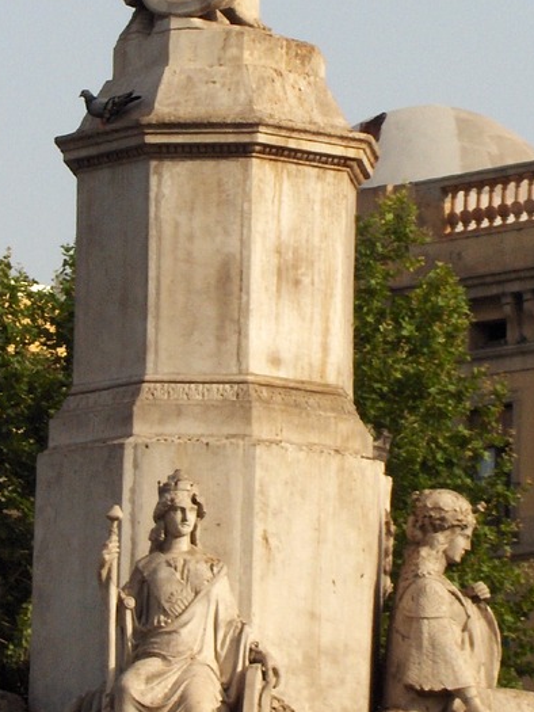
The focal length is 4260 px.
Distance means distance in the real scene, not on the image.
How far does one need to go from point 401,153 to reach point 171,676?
45366 mm

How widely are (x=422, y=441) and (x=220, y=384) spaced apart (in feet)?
73.6

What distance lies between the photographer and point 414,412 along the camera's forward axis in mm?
45523

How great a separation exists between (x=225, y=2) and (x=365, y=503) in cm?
289

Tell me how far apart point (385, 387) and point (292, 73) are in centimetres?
2224

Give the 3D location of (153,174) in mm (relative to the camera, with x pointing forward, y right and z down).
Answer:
(22768, -605, -970)

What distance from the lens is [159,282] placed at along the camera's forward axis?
74.2 ft

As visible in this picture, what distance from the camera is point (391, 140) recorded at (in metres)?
66.6

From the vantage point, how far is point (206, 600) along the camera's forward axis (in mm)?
21232

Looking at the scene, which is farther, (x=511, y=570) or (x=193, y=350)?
(x=511, y=570)

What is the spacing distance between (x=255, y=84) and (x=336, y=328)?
4.52ft

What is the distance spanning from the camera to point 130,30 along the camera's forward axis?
23500mm

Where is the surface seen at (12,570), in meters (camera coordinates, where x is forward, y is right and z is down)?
(38.68, -2.30, 1.93)

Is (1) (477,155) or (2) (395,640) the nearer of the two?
(2) (395,640)

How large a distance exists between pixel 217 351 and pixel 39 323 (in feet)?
71.7

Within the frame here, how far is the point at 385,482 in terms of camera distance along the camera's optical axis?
22763 millimetres

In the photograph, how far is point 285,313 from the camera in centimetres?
2264

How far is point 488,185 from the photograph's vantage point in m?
62.1

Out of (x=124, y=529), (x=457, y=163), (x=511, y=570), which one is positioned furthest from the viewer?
(x=457, y=163)

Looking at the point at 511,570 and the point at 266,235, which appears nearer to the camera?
the point at 266,235

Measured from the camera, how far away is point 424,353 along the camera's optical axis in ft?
152

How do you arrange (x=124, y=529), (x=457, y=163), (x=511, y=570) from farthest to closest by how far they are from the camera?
(x=457, y=163)
(x=511, y=570)
(x=124, y=529)

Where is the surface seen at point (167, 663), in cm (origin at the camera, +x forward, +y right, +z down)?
(2097, -49, 151)
